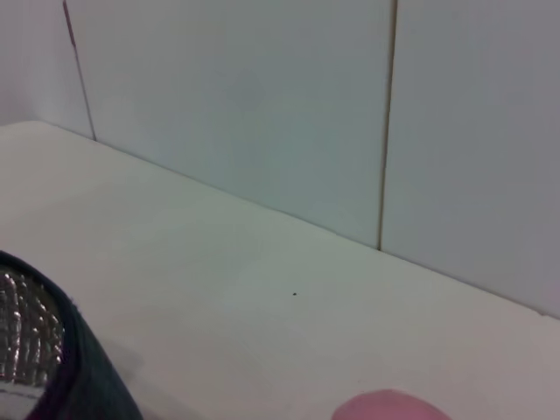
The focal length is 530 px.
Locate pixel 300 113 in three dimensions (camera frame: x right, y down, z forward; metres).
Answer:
(0.010, -0.070, 0.376)

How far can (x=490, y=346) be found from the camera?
1.015 feet

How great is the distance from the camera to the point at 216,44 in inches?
15.46

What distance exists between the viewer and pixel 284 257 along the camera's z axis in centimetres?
39.4

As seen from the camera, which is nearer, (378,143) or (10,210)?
(378,143)

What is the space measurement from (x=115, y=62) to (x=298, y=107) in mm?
209

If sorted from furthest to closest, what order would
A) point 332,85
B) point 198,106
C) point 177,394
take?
1. point 198,106
2. point 332,85
3. point 177,394

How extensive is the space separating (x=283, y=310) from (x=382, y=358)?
0.233 ft

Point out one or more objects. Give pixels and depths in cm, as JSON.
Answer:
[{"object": "pale panelled wall", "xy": [263, 105], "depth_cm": 39.4}]

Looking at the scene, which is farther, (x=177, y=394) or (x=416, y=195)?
(x=416, y=195)

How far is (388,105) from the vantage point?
1.083ft

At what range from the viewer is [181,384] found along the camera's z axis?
28.4 centimetres

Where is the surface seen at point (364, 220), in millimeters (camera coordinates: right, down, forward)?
(58, 7, 388)

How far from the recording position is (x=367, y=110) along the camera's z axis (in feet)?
1.12

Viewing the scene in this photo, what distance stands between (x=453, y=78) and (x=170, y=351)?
0.22 metres

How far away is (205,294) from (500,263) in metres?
0.19

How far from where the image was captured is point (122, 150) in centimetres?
56.6

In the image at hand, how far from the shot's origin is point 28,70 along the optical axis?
58.4cm
